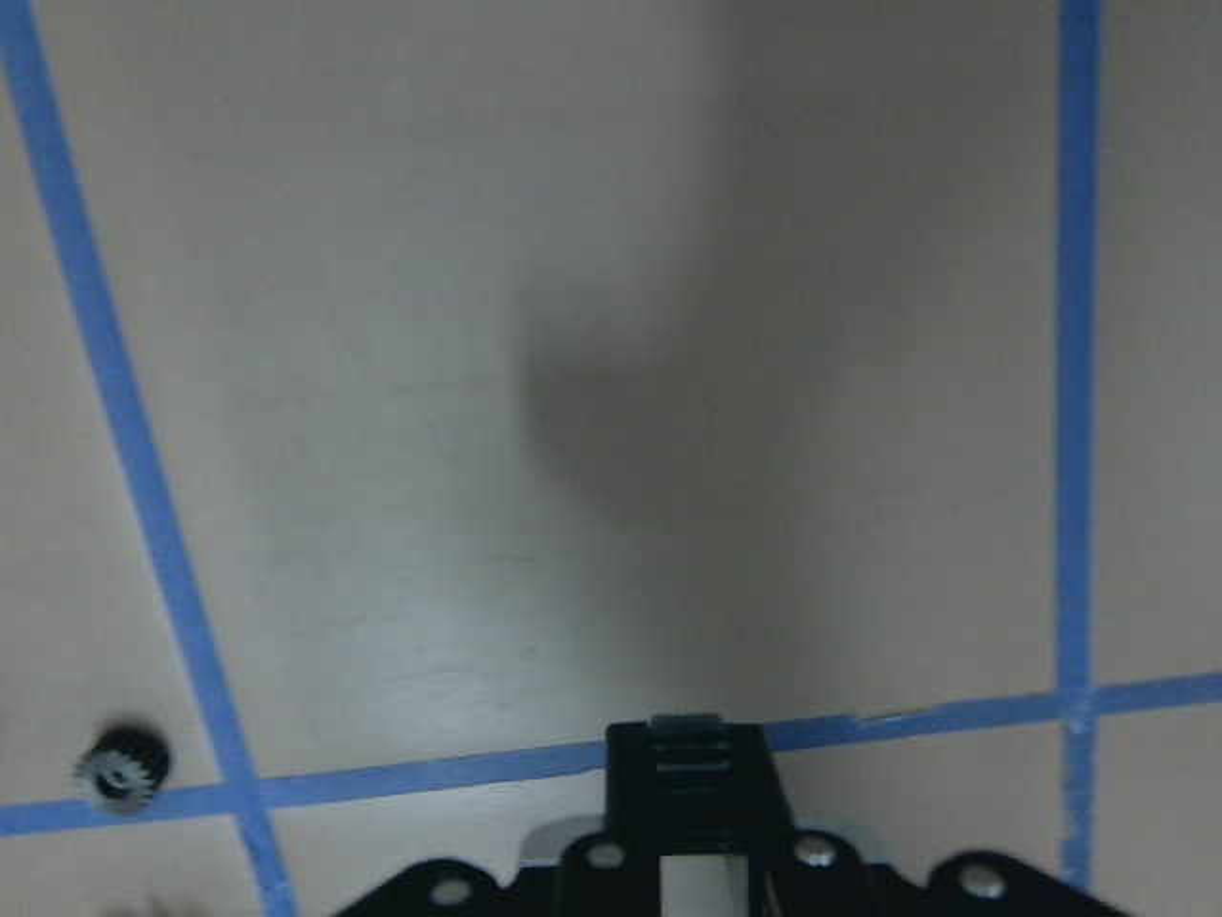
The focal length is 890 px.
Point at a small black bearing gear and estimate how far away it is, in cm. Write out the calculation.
Position in the image: (121, 772)
Edges: (96, 745), (151, 795)
Apparent size = √((151 - 96)² + (795 - 745)²) = 74 px
Physical size ≈ 2.0 cm
Depth = focal length × physical size / apparent size = 890 × 2.0 / 74 = 24.1 cm
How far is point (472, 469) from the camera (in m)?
0.232
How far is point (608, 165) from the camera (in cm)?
21.2
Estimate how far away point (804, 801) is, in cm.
26.3
